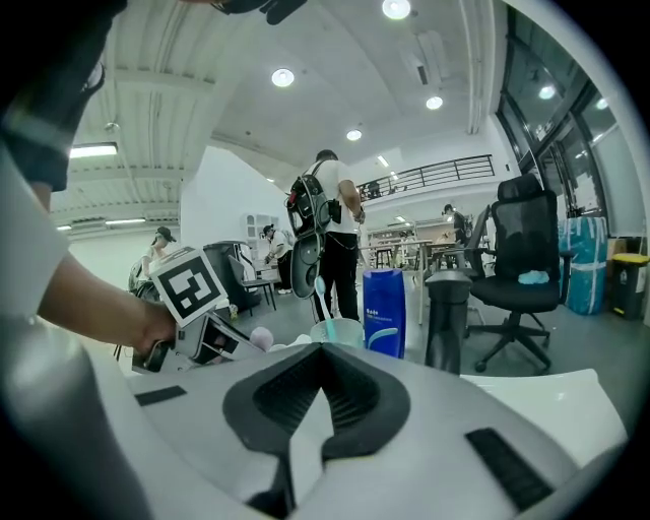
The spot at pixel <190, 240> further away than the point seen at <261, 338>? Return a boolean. true
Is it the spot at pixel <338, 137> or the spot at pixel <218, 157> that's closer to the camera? spot at pixel <218, 157>
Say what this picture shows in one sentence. A fisheye view over a grey and black gripper shows a blue bottle, a dark cylindrical container and a pale cup holding a toothbrush-like item, with several people and a black office chair in a large white room behind them.
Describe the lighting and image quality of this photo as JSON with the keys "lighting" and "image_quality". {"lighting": "bright indoor light from ceiling lamps", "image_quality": "wide fisheye view with curved distortion, dark corners and a slightly soft look"}
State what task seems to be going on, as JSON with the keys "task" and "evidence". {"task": "handling or arranging toiletry-like items with hand-held grippers, though the exact step is unclear", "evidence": "a hand at the left holds a device with a black-and-white square marker near a cup and a blue bottle, while the camera's own gripper faces them"}
